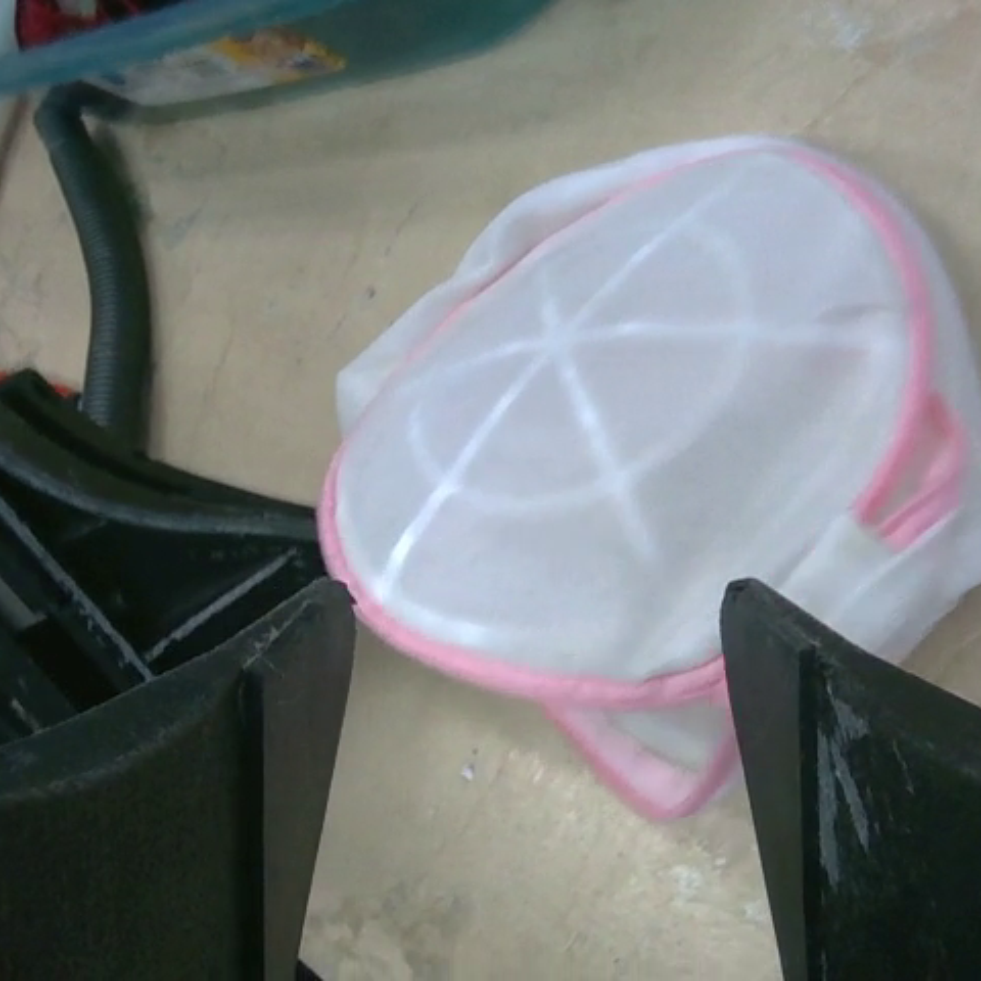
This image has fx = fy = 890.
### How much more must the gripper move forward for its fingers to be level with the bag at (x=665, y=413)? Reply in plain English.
The fingertips would draw level with the bag after a forward move of 56 mm.

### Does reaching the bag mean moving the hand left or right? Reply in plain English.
The bag is positioned to the gripper's right.

